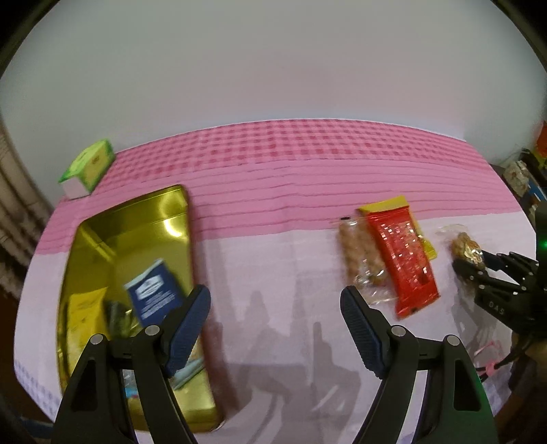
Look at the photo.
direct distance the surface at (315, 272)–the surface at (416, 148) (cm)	37.0
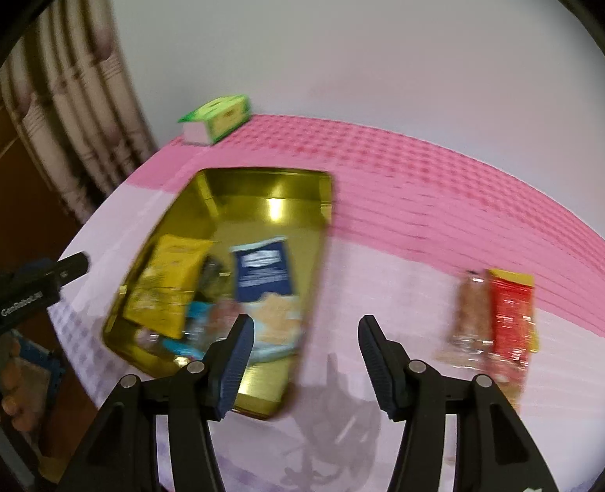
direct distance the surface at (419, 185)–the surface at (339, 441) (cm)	32.5
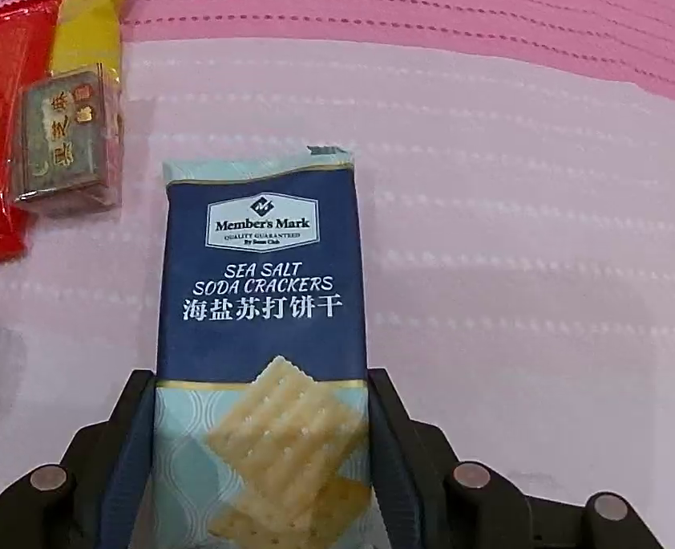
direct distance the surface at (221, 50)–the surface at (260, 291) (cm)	11.6
